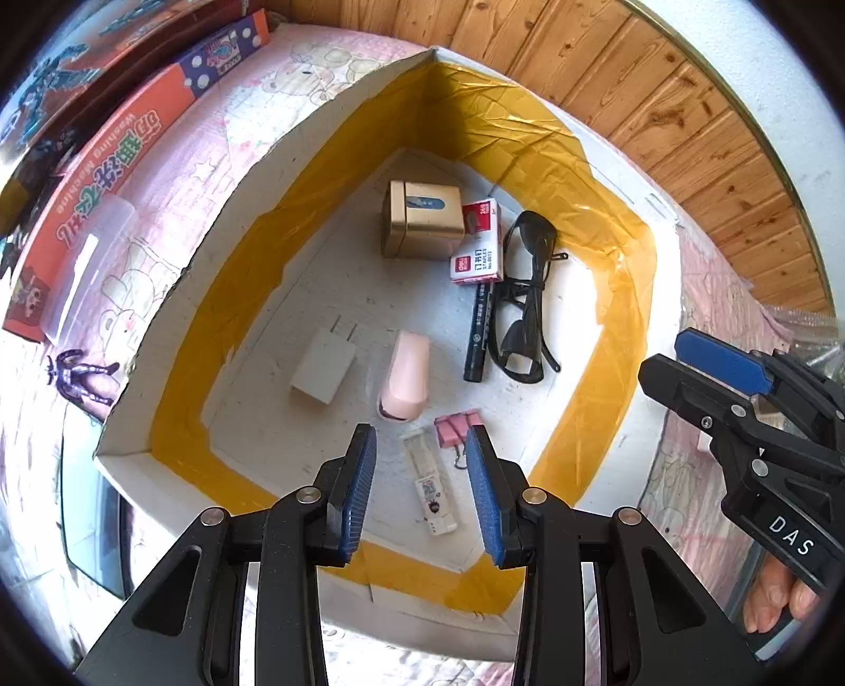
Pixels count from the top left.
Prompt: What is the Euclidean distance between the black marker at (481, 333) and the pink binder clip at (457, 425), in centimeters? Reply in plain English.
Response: The straight-line distance between the black marker at (481, 333) and the pink binder clip at (457, 425) is 6.9 cm.

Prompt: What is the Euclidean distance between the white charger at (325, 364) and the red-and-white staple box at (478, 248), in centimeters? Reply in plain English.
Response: The straight-line distance between the white charger at (325, 364) and the red-and-white staple box at (478, 248) is 13.9 cm.

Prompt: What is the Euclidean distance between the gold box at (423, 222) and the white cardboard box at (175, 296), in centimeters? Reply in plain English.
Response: The straight-line distance between the gold box at (423, 222) and the white cardboard box at (175, 296) is 15.6 cm.

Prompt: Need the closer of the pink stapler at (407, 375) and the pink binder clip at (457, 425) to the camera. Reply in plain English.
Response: Of the pink stapler at (407, 375) and the pink binder clip at (457, 425), the lower depth value goes to the pink stapler.

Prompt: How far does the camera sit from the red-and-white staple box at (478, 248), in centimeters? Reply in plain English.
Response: The camera is separated from the red-and-white staple box at (478, 248) by 23.4 cm.

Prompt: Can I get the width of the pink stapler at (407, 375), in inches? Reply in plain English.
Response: The pink stapler at (407, 375) is roughly 1.0 in across.

